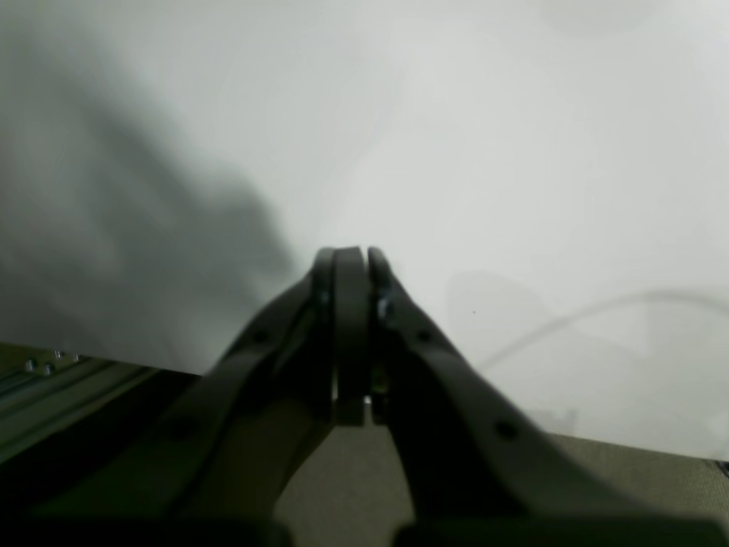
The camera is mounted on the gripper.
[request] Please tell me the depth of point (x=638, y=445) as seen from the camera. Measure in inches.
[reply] Approximately 6.7 inches
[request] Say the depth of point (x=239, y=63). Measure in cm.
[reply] Approximately 20.3 centimeters
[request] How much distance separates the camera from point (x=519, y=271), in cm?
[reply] Approximately 17.3 centimeters
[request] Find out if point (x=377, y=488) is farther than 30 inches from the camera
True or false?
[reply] True
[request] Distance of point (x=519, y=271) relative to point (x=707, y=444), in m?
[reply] Approximately 0.094 meters
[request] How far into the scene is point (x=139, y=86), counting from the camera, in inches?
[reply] Approximately 9.2 inches
